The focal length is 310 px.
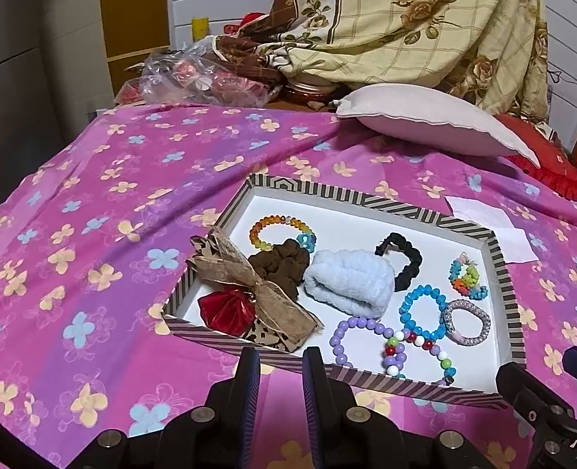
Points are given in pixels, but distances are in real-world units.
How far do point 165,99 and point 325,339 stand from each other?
0.76m

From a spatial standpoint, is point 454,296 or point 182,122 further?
point 182,122

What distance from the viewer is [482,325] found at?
0.27 m

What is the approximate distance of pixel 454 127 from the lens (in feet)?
1.52

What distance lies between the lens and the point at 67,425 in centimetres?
17.5

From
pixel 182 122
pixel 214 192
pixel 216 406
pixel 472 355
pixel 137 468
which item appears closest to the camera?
pixel 137 468

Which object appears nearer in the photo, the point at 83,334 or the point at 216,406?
the point at 216,406

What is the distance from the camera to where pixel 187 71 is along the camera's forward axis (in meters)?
0.81

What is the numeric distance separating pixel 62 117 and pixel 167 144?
4.219ft

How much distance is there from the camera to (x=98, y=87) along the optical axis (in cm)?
118.5

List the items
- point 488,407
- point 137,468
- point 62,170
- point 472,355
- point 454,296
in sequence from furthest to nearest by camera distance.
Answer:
point 62,170, point 454,296, point 472,355, point 488,407, point 137,468

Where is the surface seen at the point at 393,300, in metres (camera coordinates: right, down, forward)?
(0.108, 0.065, 0.295)

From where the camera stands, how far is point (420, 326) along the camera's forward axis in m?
0.27

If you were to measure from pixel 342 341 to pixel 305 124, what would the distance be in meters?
0.48

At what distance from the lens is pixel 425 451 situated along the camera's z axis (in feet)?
0.20

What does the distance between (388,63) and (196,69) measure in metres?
0.57

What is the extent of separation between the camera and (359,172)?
0.47 metres

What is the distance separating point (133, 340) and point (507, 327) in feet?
1.23

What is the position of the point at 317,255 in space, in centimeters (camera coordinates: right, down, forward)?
(2.8, 2.0, 29.5)

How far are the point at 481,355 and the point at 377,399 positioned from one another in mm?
124

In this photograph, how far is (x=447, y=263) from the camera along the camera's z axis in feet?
1.10

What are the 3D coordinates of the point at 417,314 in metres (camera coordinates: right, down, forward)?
(0.131, 0.077, 0.281)

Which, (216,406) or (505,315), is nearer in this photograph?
(216,406)
